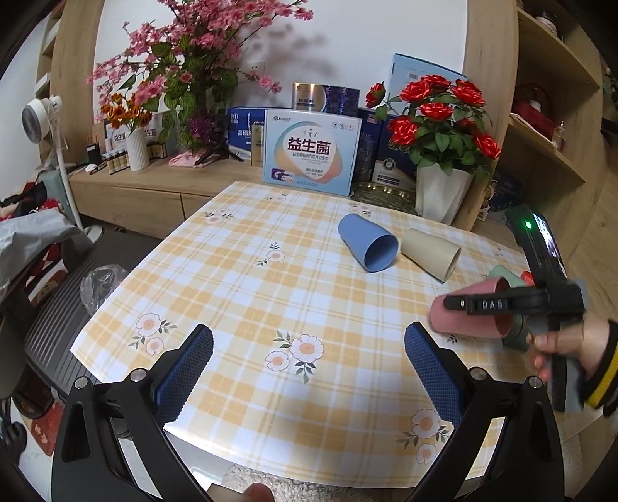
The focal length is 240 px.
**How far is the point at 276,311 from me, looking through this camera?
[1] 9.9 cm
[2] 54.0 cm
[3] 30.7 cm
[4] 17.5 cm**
[3]

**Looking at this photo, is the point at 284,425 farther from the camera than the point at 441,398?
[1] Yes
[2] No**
[1]

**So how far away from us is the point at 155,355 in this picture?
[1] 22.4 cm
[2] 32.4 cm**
[1]

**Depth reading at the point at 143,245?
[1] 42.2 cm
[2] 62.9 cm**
[2]

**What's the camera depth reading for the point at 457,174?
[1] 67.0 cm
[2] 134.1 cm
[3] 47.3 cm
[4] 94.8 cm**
[3]

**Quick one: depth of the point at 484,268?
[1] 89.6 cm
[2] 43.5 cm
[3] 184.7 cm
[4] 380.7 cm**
[2]

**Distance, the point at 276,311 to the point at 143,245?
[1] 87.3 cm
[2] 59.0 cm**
[2]

